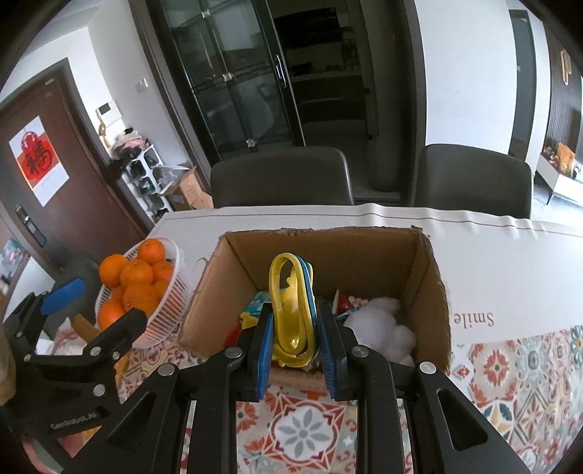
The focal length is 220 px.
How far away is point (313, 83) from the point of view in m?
2.299

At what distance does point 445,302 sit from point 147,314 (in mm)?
391

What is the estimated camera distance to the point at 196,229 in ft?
1.823

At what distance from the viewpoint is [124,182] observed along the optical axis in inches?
55.14

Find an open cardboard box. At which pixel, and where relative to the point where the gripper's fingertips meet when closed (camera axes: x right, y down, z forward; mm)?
(328,252), offset (36, -35, 120)

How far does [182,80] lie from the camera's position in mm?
1038

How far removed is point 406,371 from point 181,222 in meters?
0.668

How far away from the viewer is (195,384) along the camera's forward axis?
6.1 cm

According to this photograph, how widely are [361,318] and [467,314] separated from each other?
0.202 meters

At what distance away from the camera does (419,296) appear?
21.5 centimetres

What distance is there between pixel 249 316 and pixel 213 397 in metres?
0.241

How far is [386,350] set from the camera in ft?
0.653

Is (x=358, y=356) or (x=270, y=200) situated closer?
(x=358, y=356)

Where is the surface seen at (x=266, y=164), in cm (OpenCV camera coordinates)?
(-6.6, -20.2, 49.8)

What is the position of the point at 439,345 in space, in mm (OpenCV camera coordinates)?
(115, 75, 141)

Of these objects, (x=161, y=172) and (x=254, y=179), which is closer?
(x=254, y=179)

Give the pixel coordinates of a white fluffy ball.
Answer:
(383, 328)

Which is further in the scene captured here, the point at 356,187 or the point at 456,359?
the point at 356,187

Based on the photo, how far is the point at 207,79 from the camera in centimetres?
104.6
